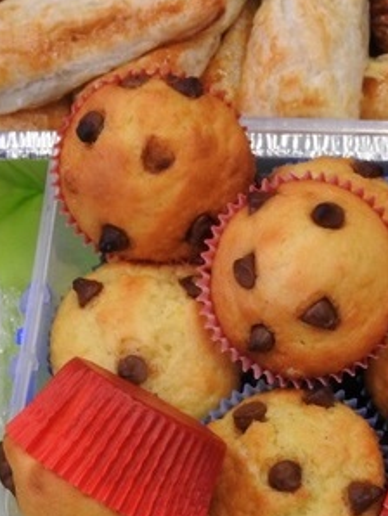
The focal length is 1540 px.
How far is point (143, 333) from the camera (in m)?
0.52
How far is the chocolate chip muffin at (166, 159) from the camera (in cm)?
51.3
